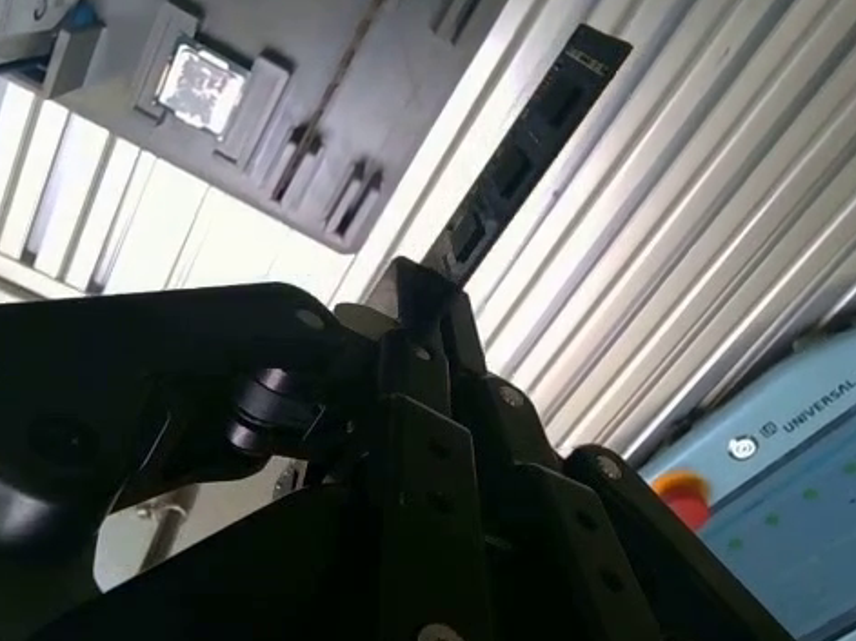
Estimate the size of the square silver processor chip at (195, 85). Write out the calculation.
Physical size ≈ 3.7 cm
Edges: (165, 70), (237, 106)
Apparent size = √((237 − 165)² + (106 − 70)²) = 80 px
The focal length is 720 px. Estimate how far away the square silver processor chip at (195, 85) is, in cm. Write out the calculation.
Depth = focal length × physical size ÷ apparent size = 720 × 3.7 ÷ 80 = 33.3 cm
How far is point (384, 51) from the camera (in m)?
0.342
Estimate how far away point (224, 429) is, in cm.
10.4
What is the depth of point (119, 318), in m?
0.091
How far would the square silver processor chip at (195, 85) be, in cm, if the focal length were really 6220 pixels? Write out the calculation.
Depth = focal length × physical size ÷ apparent size = 6220 × 3.7 ÷ 80 = 287.7 cm
